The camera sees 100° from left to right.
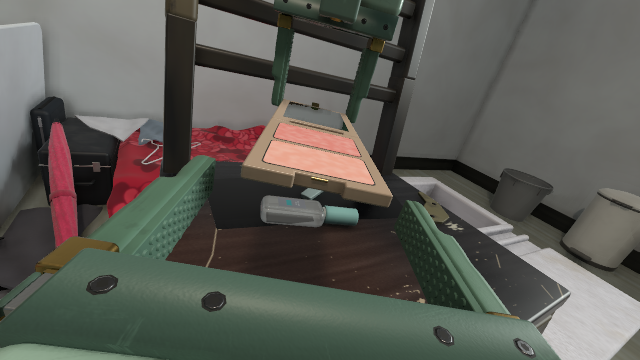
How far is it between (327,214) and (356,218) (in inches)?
1.49

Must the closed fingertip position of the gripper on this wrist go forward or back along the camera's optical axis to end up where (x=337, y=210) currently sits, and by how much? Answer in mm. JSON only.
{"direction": "forward", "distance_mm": 177}

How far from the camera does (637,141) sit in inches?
58.66

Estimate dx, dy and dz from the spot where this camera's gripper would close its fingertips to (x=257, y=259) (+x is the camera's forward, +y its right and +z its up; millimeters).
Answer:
(102, -53, -66)

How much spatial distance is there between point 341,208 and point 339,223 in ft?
0.06

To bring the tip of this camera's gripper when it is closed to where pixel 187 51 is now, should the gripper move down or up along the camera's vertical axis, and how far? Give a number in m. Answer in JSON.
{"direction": "up", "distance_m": 0.163}

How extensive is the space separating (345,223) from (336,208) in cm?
2.2

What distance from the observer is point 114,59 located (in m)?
1.05

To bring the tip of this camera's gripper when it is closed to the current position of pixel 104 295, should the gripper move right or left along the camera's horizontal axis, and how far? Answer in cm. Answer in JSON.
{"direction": "left", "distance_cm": 3.5}

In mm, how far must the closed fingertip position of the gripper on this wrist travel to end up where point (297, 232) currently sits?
163

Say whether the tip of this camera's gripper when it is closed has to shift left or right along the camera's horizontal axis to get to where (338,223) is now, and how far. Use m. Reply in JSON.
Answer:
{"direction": "right", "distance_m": 0.027}

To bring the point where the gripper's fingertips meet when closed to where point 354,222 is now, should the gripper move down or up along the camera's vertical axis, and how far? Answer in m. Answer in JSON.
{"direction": "down", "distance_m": 0.044}

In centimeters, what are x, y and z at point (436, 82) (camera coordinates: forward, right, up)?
(186.5, 79.6, 66.7)

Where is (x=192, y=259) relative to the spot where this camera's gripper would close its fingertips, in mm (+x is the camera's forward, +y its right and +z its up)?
(83, -105, -60)

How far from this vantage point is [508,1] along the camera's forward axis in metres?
1.81

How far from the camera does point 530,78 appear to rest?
6.295 feet

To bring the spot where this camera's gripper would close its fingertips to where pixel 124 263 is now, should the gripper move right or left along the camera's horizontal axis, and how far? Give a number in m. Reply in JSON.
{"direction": "left", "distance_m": 0.036}

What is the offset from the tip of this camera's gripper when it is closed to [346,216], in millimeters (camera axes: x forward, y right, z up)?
(178, 37, -36)

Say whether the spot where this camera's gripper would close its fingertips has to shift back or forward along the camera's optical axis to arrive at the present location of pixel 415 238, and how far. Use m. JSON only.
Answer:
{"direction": "back", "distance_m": 0.018}

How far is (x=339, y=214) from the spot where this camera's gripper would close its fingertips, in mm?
181
